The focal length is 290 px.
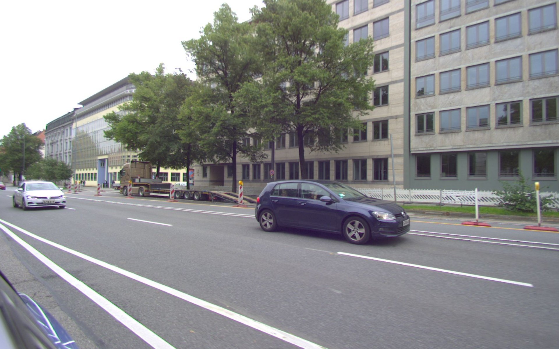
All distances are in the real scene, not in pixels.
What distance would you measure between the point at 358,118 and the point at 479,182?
32.6ft

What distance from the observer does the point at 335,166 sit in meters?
29.0

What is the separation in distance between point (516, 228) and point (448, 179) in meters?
14.3

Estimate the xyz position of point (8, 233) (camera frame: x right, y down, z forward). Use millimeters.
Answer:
(-7323, 1605, 7958)

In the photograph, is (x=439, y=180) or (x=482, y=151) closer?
(x=482, y=151)

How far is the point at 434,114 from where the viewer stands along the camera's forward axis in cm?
2314

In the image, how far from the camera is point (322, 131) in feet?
79.8

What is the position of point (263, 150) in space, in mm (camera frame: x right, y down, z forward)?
(-1491, -2688, 35466)

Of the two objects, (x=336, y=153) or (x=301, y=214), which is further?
(x=336, y=153)

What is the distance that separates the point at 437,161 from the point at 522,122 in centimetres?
571

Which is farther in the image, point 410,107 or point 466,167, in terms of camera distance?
point 410,107

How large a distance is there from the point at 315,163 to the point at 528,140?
1685 centimetres

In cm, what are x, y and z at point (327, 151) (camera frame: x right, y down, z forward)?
(536, -212, 2945)

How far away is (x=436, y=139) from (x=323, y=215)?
20027 millimetres

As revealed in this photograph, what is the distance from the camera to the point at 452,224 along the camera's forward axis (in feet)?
32.7

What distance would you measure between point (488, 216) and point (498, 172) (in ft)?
25.7

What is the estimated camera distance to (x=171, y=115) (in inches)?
1184

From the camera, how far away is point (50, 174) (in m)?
65.3

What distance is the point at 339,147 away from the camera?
2478 cm

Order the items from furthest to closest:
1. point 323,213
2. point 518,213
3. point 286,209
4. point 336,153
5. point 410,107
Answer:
1. point 336,153
2. point 410,107
3. point 518,213
4. point 286,209
5. point 323,213

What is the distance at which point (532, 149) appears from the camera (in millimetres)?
19467

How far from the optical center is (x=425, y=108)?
2353 centimetres

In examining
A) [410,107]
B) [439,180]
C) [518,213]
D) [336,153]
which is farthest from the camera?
[336,153]
